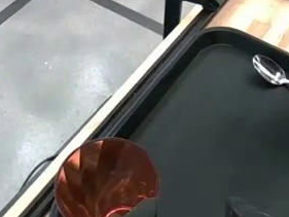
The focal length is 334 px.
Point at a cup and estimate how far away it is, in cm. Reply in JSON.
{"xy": [107, 183], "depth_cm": 34.5}
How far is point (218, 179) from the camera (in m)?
0.461
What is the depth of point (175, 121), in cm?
50.2
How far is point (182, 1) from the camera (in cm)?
61.5
